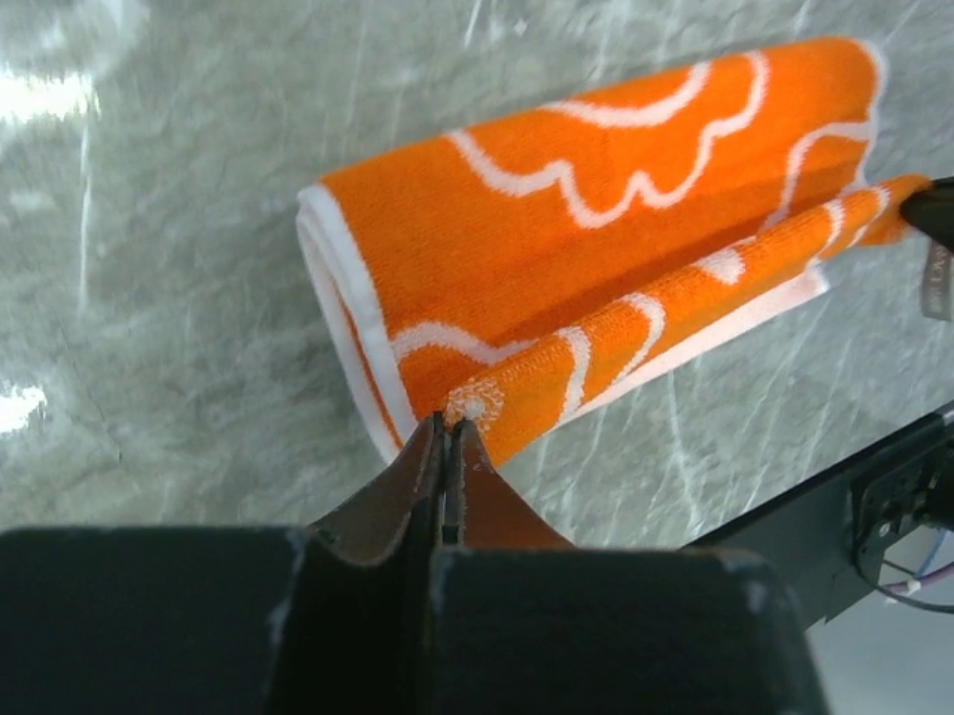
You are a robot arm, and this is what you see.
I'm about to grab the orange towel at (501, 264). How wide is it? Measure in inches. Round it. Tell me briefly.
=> Side to side, the width of the orange towel at (501, 264) is about 4 in.
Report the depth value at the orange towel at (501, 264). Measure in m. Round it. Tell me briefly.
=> Along the camera's viewing axis, the orange towel at (501, 264) is 0.19 m out.
